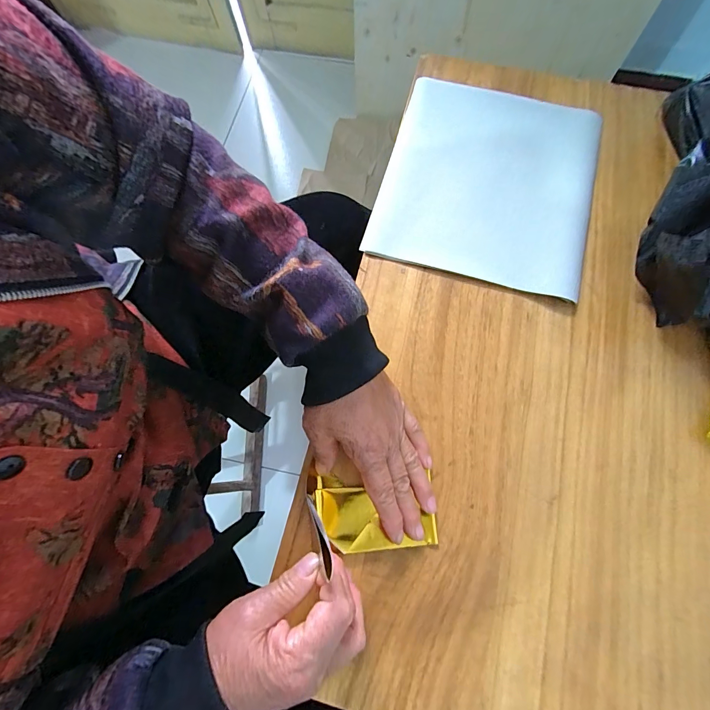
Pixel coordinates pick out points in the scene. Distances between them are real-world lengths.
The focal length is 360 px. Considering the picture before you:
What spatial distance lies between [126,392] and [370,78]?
96.7 centimetres

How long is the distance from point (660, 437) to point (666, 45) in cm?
103.2

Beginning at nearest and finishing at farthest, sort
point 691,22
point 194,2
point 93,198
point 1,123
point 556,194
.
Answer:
1. point 1,123
2. point 93,198
3. point 556,194
4. point 691,22
5. point 194,2

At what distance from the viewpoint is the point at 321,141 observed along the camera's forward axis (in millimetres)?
984

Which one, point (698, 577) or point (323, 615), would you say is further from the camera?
point (698, 577)

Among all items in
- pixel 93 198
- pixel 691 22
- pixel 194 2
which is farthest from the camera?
pixel 194 2

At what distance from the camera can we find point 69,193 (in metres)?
0.211

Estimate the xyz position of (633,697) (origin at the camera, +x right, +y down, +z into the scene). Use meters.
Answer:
(0.206, 0.252, 0.268)

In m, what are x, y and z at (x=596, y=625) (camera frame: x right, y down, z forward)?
(0.189, 0.210, 0.281)

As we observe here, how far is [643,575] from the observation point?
28.6 centimetres

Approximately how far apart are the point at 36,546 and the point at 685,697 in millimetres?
438

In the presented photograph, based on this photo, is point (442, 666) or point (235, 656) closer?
point (235, 656)

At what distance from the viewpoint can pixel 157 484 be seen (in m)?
0.291

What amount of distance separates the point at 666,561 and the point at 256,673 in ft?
1.039

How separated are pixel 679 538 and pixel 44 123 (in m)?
0.508

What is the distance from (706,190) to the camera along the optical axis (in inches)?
11.26

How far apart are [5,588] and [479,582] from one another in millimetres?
297

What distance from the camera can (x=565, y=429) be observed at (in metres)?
0.320

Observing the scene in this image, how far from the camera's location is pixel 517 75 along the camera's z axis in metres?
0.438

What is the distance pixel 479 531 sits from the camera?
299 mm

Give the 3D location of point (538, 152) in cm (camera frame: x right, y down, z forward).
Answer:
(21.0, -23.1, 39.0)

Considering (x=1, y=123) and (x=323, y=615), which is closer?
(x=1, y=123)

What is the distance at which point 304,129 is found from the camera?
1.010 metres
